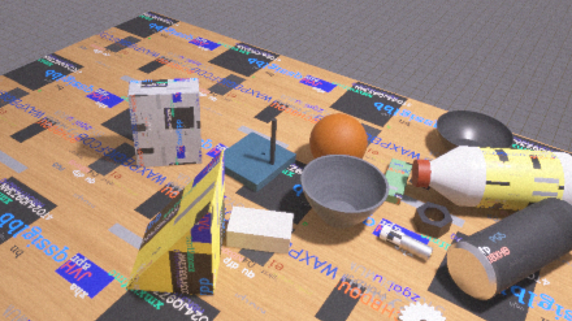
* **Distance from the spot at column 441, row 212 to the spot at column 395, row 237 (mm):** 64
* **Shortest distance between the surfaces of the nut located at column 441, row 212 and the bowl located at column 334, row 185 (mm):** 41
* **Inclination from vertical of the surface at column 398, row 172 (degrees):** 90
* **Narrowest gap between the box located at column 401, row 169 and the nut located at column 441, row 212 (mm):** 23
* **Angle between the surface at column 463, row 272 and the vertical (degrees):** 0
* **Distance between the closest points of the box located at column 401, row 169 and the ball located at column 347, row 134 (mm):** 31
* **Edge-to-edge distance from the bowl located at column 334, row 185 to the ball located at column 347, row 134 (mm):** 10
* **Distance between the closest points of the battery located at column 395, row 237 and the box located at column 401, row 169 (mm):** 46
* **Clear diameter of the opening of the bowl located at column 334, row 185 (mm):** 83
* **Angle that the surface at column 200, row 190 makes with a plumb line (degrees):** 37
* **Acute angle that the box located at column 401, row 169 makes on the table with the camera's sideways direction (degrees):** 68
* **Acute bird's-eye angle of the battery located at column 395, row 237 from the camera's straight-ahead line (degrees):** 60
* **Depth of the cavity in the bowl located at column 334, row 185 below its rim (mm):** 44
